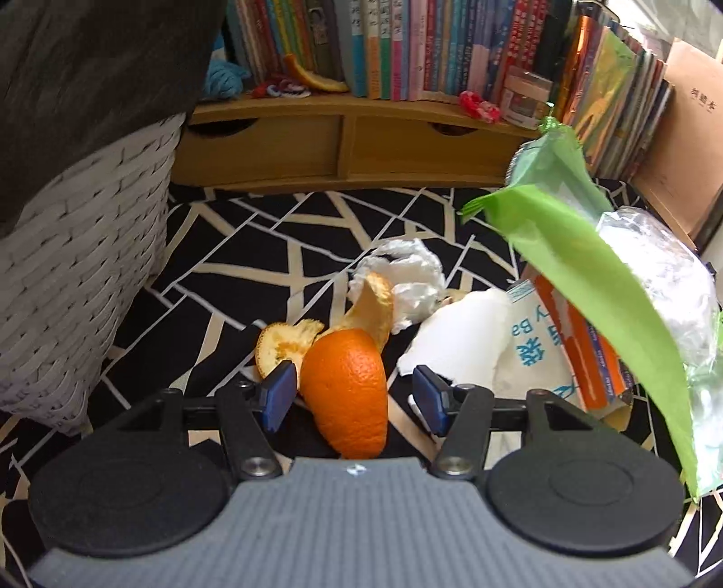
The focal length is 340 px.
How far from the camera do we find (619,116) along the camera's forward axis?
0.30m

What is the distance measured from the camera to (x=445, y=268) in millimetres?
256

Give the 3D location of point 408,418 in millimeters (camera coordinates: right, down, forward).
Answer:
(27, 68, 169)

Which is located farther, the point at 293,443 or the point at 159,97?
the point at 293,443

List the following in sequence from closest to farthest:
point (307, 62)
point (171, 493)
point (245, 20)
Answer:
point (171, 493) → point (245, 20) → point (307, 62)

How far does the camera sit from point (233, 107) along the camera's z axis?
0.787 ft

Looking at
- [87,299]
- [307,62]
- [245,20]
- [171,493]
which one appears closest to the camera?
[171,493]

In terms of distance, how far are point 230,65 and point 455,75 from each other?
237 millimetres

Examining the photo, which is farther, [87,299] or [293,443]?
[293,443]

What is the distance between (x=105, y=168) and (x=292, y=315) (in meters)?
0.13

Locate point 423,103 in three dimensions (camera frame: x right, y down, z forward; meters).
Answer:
(0.067, -0.193, 0.306)

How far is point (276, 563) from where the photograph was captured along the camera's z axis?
0.03m

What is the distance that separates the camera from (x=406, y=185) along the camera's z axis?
0.34m

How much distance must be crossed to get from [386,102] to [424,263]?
0.19m

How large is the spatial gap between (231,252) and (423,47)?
0.27 meters

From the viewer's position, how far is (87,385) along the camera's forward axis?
13.3cm

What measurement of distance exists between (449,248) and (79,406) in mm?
283

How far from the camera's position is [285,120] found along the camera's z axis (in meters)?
0.27

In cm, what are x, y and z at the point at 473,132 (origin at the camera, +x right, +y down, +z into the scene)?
(12.6, -17.3, 32.7)

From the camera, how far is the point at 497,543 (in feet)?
0.13

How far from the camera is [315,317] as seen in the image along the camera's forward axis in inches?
8.03

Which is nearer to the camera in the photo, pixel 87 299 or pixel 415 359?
pixel 87 299

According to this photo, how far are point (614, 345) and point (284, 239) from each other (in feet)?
0.74
